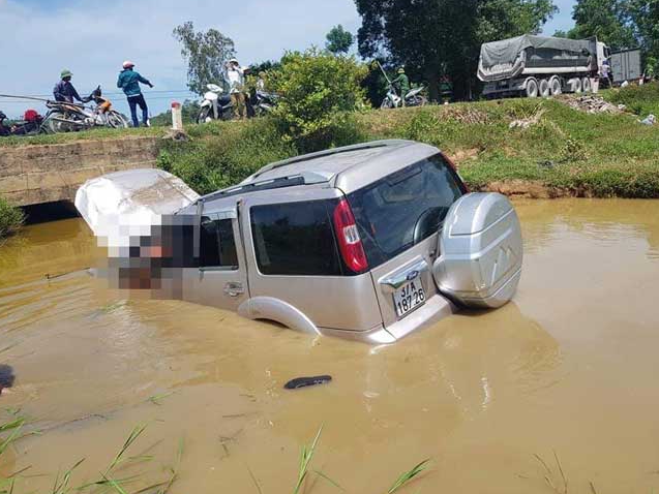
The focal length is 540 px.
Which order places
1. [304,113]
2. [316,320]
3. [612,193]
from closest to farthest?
[316,320]
[612,193]
[304,113]

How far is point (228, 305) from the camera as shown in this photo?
4626 mm

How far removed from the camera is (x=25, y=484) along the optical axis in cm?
285

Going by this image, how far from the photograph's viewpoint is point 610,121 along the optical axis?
673 inches

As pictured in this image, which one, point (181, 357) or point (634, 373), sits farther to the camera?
point (181, 357)

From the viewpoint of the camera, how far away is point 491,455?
106 inches

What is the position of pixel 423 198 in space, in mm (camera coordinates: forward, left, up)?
(4121, -724, 370)

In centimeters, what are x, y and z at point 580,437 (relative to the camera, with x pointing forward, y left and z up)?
(274, -128, -98)

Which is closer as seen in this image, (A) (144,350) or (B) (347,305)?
(B) (347,305)

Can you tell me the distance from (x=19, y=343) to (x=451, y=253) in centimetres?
424

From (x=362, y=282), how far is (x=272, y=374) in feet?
3.22

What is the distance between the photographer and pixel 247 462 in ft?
9.35

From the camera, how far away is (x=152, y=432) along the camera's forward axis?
325 centimetres

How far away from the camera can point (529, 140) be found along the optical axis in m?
15.0

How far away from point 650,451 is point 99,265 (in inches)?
227

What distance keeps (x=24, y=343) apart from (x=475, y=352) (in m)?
4.23

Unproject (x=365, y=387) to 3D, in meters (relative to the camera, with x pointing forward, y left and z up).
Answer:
(3.50, -0.24, -0.91)

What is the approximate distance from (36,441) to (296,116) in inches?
420

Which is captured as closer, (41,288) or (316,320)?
(316,320)

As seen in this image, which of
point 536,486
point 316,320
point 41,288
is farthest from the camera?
point 41,288

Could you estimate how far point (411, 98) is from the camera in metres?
23.1

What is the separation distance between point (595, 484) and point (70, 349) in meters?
4.30

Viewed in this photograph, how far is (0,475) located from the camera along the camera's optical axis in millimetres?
2951
